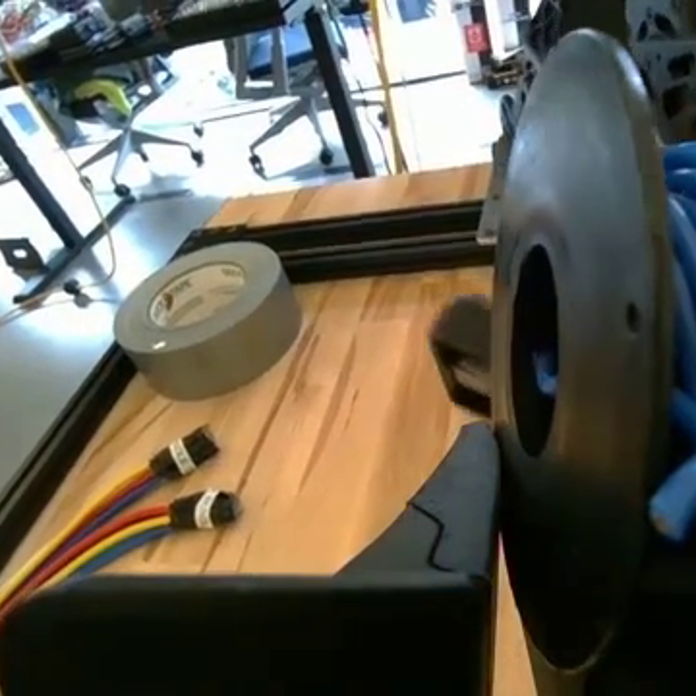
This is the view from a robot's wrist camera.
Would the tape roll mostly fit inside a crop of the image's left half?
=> yes
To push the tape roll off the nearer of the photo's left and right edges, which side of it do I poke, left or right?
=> right
